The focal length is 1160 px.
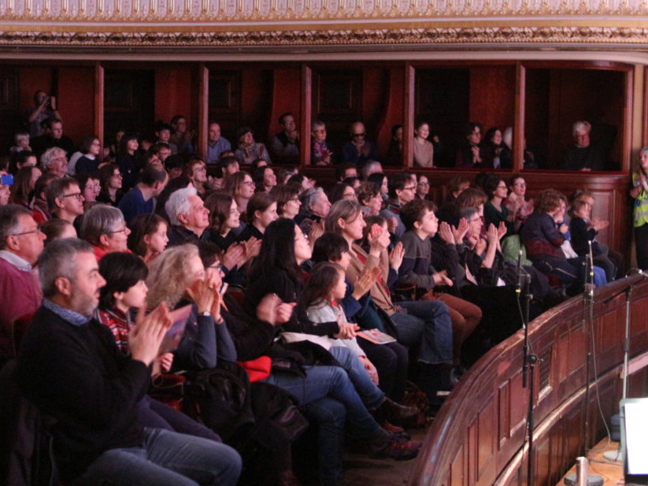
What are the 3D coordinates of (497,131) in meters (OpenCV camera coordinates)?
(1.76, -1.13, 11.77)

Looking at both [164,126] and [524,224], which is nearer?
[524,224]

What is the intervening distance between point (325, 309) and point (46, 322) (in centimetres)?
228

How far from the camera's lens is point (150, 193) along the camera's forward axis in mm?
8210

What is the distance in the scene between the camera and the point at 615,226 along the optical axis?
11.4m

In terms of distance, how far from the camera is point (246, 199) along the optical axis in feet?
26.9

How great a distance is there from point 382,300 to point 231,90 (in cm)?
704

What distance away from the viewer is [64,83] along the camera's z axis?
44.3 ft

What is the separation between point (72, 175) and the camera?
9673mm

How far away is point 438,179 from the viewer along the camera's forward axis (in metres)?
11.6

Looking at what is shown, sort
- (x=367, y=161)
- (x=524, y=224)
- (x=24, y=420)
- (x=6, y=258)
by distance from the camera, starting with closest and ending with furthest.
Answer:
(x=24, y=420), (x=6, y=258), (x=524, y=224), (x=367, y=161)

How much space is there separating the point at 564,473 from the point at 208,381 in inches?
121

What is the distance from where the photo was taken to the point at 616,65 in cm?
1141

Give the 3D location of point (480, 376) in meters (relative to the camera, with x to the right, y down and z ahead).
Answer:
(0.63, 0.54, 4.68)

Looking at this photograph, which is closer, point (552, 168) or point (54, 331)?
point (54, 331)

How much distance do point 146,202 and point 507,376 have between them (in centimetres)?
365

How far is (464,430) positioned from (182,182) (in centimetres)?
389

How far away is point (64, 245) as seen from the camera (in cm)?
390

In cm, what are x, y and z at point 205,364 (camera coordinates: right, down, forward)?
(-47, 48, 457)

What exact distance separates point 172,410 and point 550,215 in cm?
543

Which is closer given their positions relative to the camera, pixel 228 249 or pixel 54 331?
pixel 54 331

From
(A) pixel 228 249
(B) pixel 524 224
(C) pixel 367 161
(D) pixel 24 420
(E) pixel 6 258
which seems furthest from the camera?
(C) pixel 367 161

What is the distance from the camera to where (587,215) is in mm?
9819
